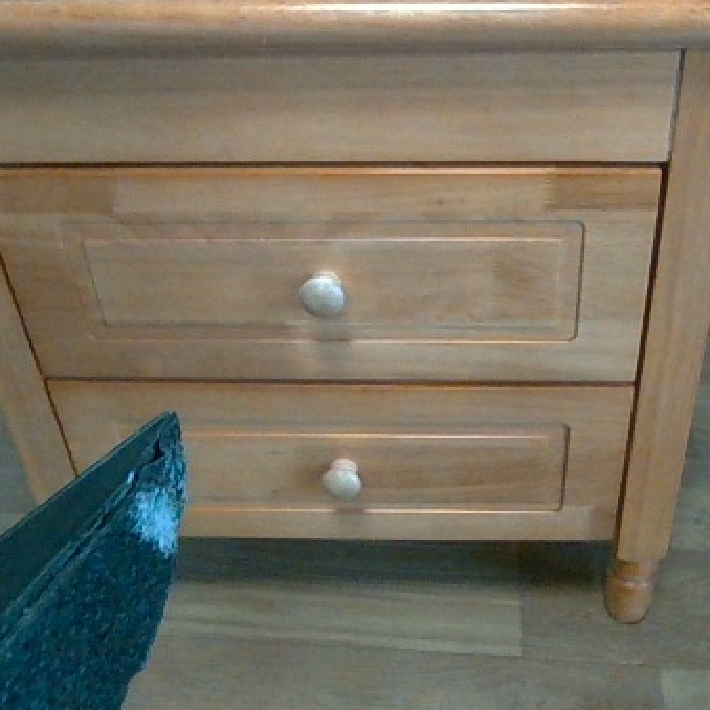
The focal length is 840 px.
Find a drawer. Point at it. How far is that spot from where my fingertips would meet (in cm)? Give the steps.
Where the fingertips would meet: pixel (509, 434), depth: about 10.0 cm
Drawer: pixel (151, 273), depth: about 48.7 cm
Ahead = object depth - fingertip depth = 48.7 - 10.0 = 38.7 cm
Right of the fingertips: about -17.8 cm
Down from the fingertips: about -0.7 cm
Straight-line distance = sqrt(ahead^2 + right^2 + down^2) = sqrt(38.7^2 + (-17.8)^2 + (-0.7)^2) = 42.6 cm
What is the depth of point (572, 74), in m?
0.415
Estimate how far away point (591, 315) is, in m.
0.494
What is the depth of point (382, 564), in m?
0.705
